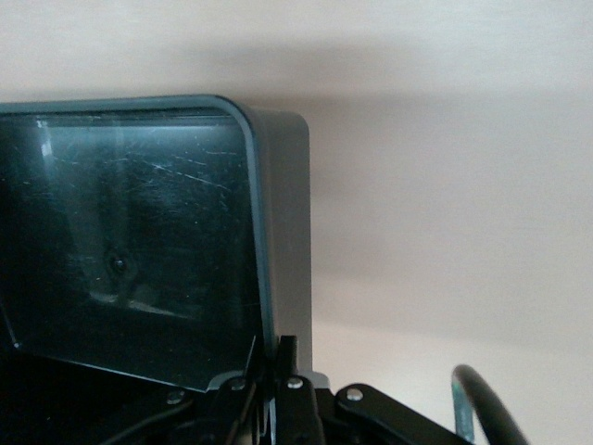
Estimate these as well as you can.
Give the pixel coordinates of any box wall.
(277, 203)
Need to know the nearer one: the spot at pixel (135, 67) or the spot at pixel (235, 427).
spot at pixel (235, 427)
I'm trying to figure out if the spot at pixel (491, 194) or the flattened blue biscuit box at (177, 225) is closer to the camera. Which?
Not in this picture.
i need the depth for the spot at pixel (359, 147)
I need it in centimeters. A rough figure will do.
35
